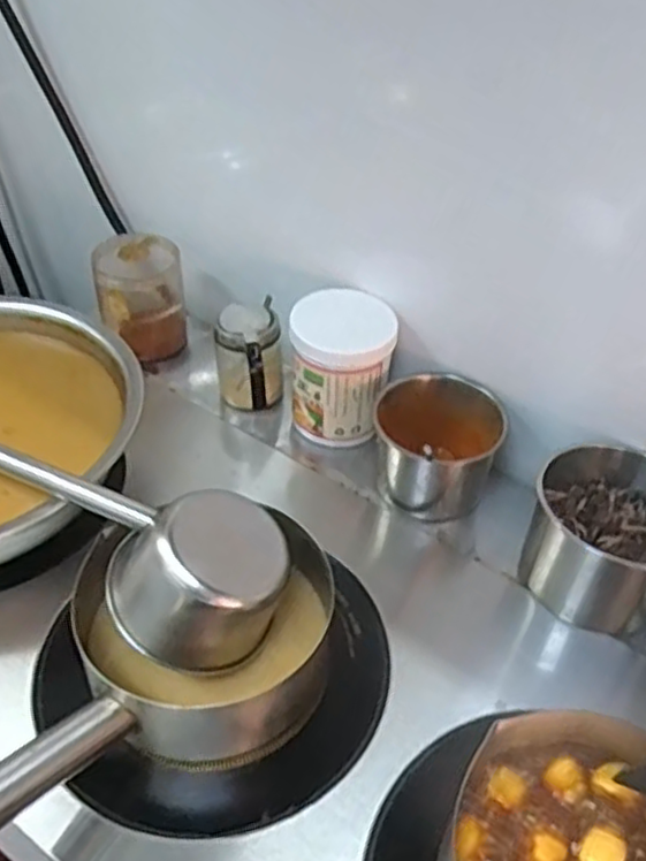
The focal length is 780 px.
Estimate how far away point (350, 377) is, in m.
0.838
